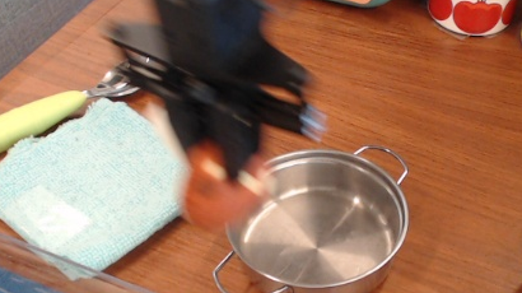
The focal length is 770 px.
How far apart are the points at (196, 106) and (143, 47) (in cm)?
3.9
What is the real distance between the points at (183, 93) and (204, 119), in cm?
2.5
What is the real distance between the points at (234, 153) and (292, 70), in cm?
5.2
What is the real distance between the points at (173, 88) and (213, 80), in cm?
1.8
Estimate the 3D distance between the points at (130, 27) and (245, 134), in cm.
7.4
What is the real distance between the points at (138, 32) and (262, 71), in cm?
6.8
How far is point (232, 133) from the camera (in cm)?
34.4
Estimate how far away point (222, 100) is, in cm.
33.7
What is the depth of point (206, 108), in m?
0.375
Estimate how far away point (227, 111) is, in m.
0.336
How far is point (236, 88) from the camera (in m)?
0.337
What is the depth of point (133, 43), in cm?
34.6
